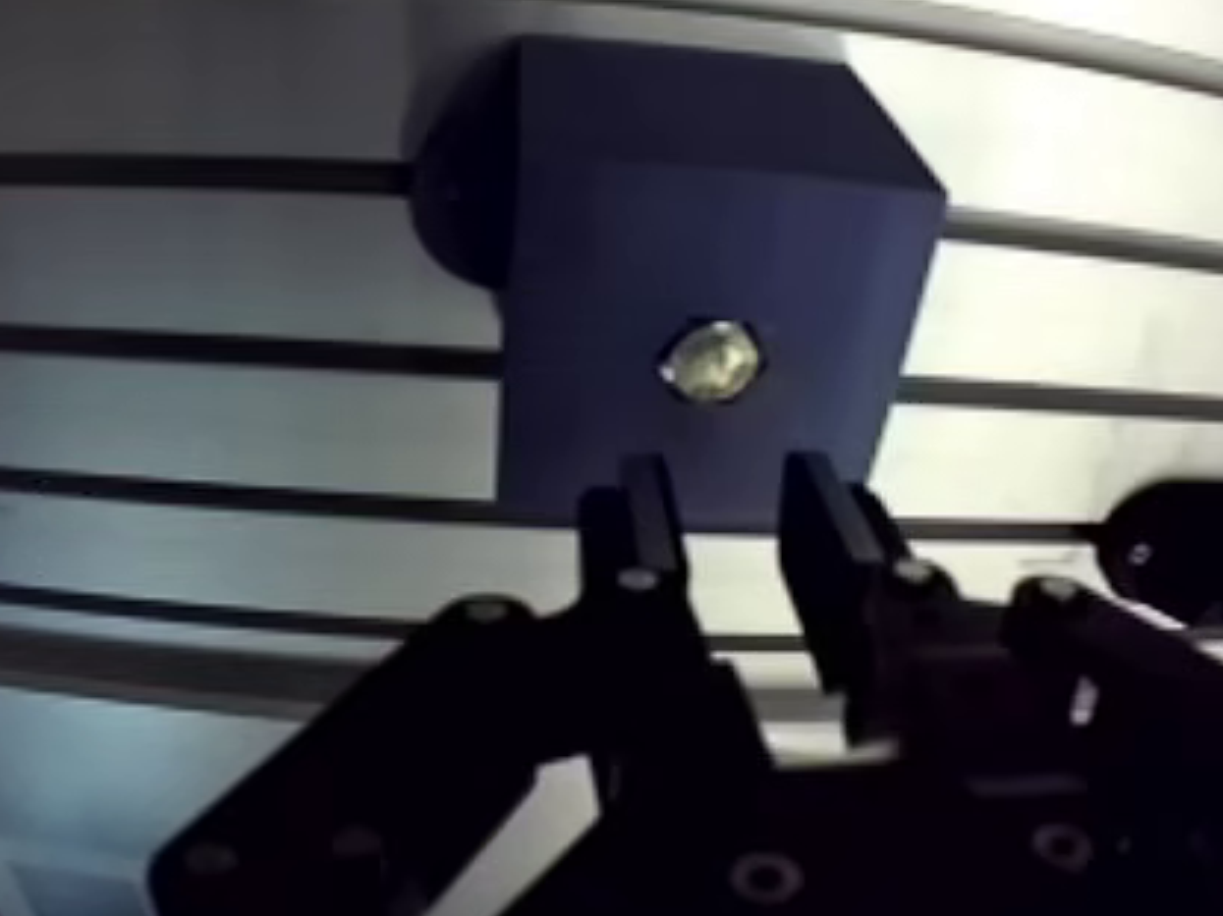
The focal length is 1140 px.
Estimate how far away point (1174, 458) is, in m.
0.307
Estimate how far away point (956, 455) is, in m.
0.305
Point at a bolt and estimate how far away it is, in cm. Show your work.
Location: (708, 366)
Edges: (661, 362), (761, 362)
Apparent size = 761 - 661 = 100 px
True size: about 1.8 cm
Depth = focal length * true size / apparent size = 1140 * 1.8 / 100 = 20.5 cm
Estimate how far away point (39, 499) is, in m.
0.314
